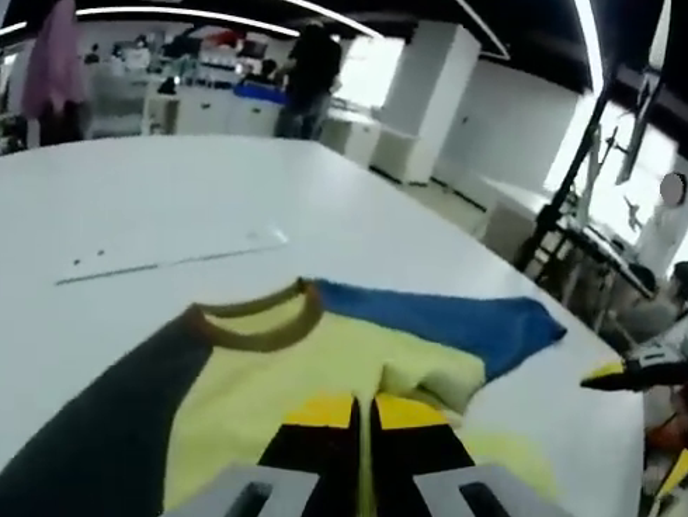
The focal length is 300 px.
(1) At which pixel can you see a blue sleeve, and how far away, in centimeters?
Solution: <442, 325>, 32.3 cm
